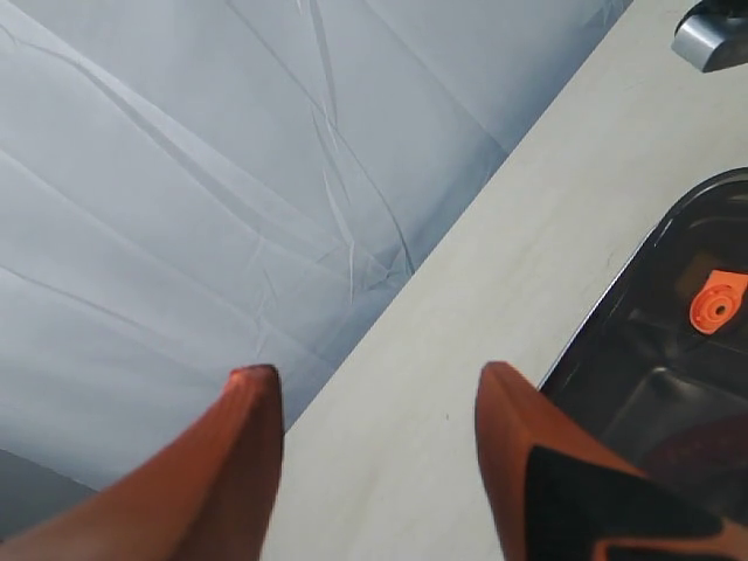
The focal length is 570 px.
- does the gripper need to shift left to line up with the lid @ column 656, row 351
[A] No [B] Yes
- A
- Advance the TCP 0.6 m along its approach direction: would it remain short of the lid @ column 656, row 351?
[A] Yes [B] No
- B
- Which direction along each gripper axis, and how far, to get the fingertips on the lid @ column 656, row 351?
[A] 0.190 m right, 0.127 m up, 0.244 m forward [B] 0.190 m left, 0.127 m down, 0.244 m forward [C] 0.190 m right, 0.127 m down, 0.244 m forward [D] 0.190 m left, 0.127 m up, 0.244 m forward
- C
